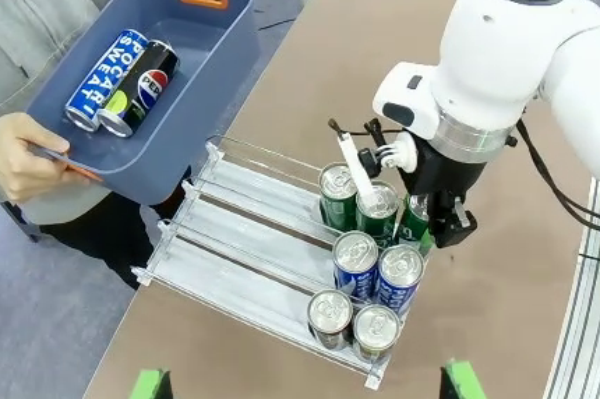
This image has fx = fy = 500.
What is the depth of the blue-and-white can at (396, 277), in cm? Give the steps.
True span ≈ 4.5 cm
Opposite edges: (379, 270), (416, 286)
Apparent span = sqrt((416 - 379)^2 + (286 - 270)^2) = 40 px
Distance from the camera = focal length * true span / apparent span = 500 * 4.5 / 40 = 56.2 cm
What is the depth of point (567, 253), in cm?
69.0
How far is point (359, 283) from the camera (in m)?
0.599
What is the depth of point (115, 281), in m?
1.684
